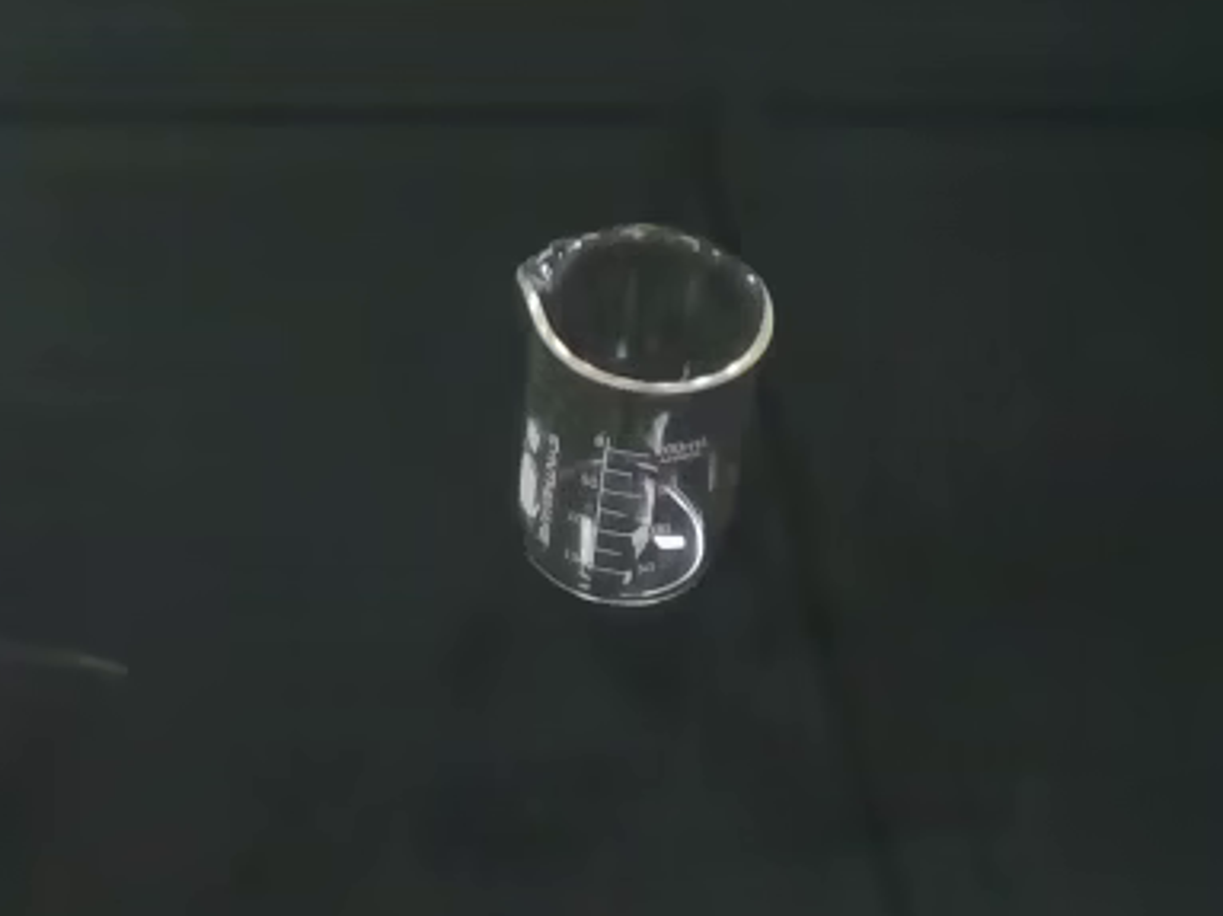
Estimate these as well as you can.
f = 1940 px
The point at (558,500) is 34 mm above the work surface.
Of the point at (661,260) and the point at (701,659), the point at (701,659) is lower.
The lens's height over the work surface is 470 mm.
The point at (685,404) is 84 mm above the work surface.
